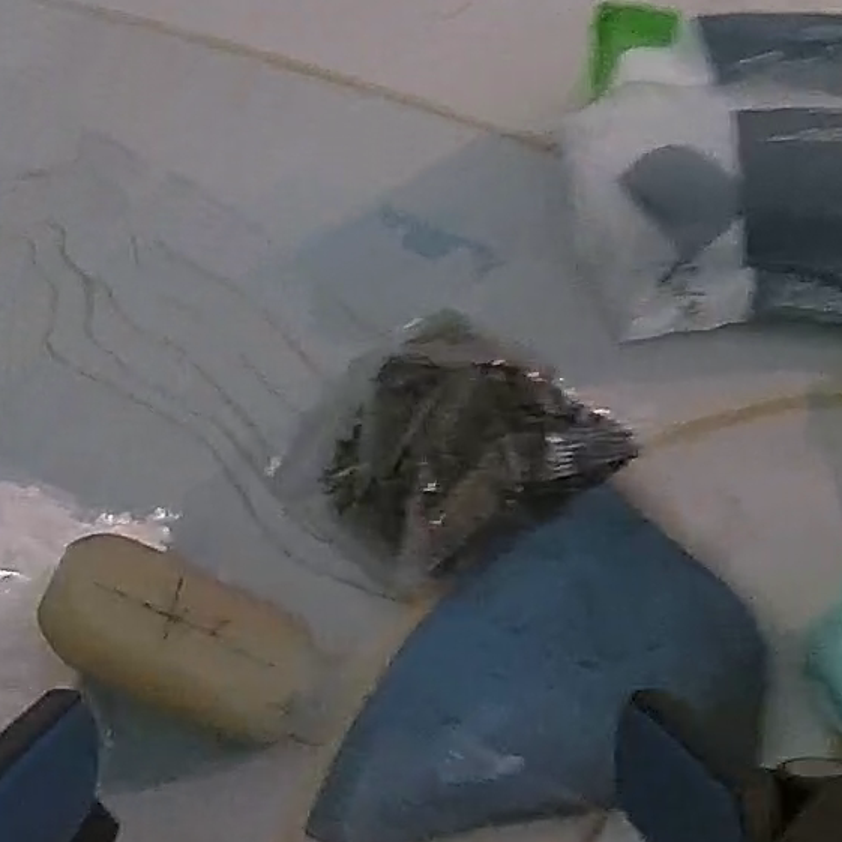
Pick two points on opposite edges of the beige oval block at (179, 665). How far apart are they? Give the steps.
True span ≈ 2.6 cm
Opposite edges: (159, 713), (217, 579)
Span in the image = √((217 - 159)² + (713 - 579)²) = 146 px
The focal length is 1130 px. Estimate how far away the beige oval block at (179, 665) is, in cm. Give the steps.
Distance = focal length × true span / span in the image = 1130 × 2.6 / 146 = 20.1 cm
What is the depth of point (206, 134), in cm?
30.7
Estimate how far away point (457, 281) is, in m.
0.266
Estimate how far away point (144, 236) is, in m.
0.287
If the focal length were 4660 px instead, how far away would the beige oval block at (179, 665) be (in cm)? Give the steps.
Distance = focal length × true span / span in the image = 4660 × 2.6 / 146 = 83.0 cm
